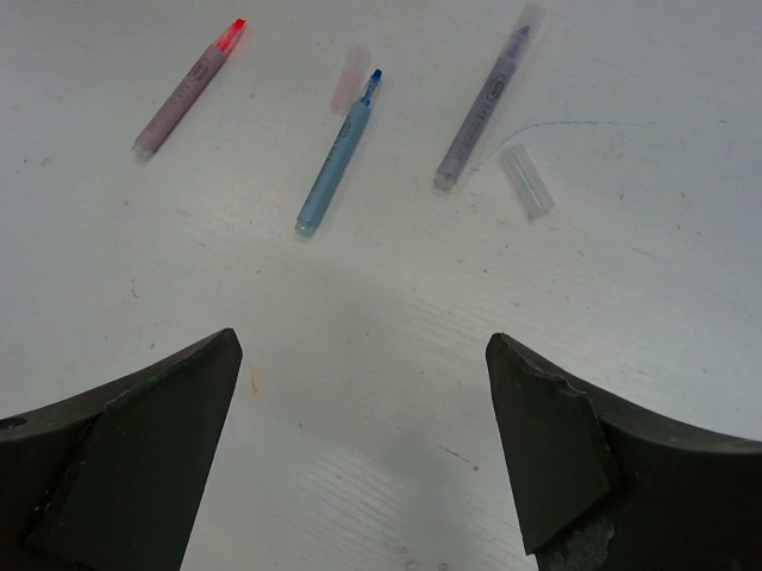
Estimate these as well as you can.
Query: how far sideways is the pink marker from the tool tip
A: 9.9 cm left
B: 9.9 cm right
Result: A
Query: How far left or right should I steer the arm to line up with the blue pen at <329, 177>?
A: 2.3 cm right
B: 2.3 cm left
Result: B
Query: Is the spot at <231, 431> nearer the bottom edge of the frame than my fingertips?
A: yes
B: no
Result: A
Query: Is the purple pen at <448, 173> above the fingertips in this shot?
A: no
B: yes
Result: B
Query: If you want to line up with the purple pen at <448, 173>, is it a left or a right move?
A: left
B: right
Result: B
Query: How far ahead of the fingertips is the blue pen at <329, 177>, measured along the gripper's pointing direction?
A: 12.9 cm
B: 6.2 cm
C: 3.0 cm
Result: A
